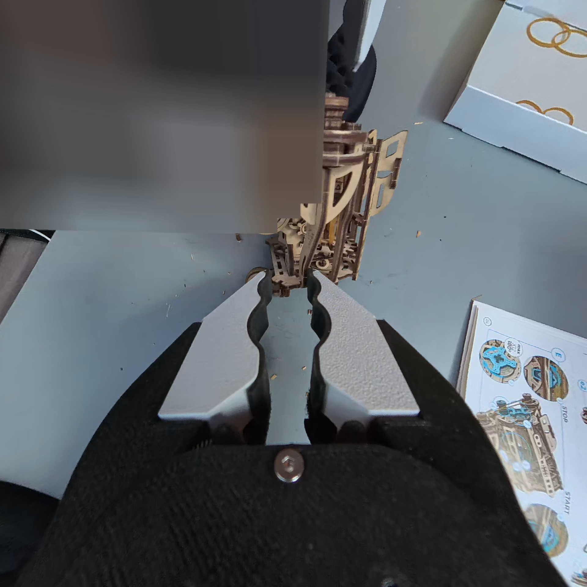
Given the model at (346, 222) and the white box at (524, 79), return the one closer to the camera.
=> the model
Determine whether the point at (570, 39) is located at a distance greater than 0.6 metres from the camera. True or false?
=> false
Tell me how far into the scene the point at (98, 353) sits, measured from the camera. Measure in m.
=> 0.181 metres
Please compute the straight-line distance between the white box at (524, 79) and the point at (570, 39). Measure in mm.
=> 78 millimetres
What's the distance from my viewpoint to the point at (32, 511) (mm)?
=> 147 millimetres
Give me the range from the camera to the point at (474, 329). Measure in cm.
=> 18.1 centimetres
